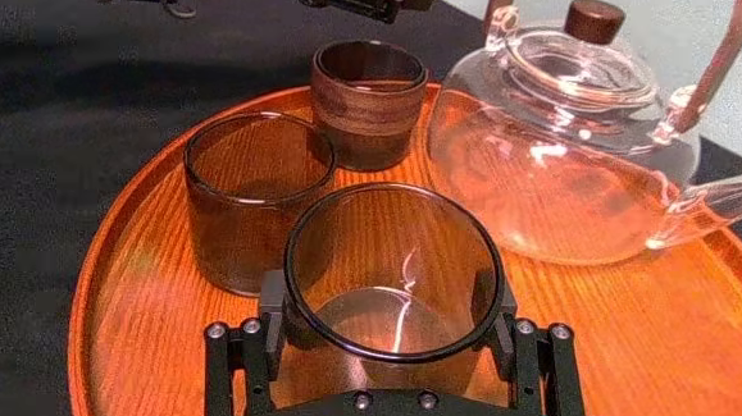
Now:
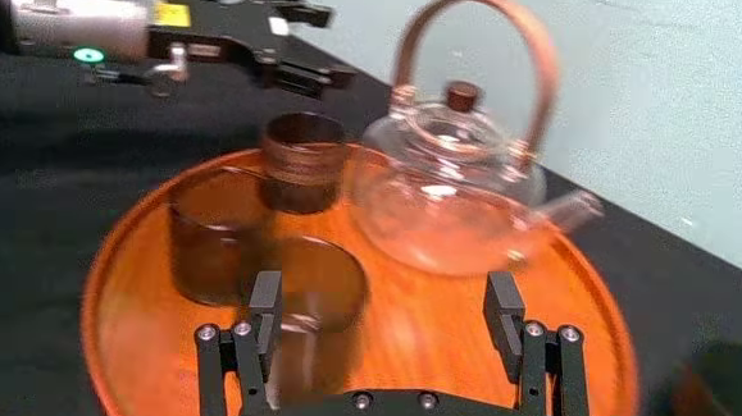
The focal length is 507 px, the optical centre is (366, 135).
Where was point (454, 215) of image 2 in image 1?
[569, 184]
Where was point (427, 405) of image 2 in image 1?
on the gripper
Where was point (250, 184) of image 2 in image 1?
[295, 133]
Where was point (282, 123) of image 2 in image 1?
[338, 54]
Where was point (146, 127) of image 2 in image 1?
[178, 57]
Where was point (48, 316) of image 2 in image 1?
[36, 300]
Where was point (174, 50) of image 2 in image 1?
out of view
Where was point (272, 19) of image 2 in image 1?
out of view
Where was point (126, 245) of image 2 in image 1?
[140, 206]
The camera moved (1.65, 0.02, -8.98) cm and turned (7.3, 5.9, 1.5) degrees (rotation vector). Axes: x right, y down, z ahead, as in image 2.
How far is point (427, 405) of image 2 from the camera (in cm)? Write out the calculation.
Same point in image 1: it moves with the camera, so can't triangulate
Depth by eye ≈ 12.3 cm
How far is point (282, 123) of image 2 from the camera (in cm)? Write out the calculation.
Same point in image 1: (338, 54)
Lens distortion: small
Corrected for the turn = (338, 54) rotated by (-7.3, -5.9, -1.5) degrees = (284, 120)
Shift in y = 120 - 123 = -3 px, too small to triangulate
Depth by eye ≈ 41.4 cm
